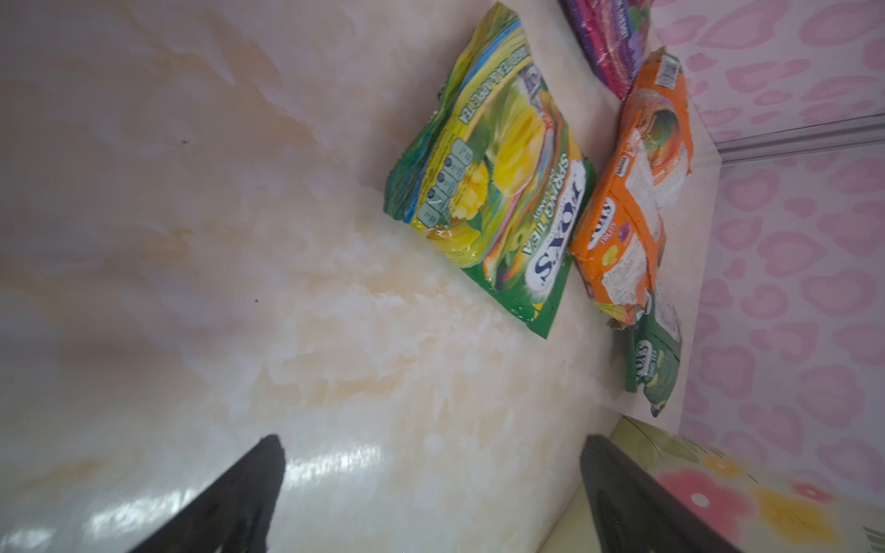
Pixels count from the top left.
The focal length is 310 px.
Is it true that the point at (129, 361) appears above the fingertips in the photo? Yes.
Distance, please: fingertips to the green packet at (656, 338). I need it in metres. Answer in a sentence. The straight-line distance between the gripper tips and the green packet at (656, 338) is 0.328 meters.
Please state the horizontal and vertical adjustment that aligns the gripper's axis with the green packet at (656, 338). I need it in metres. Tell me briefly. Go 0.234 meters right and 0.114 meters down.
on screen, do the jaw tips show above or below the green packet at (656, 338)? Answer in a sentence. The jaw tips appear below the green packet at (656, 338) in the shot.
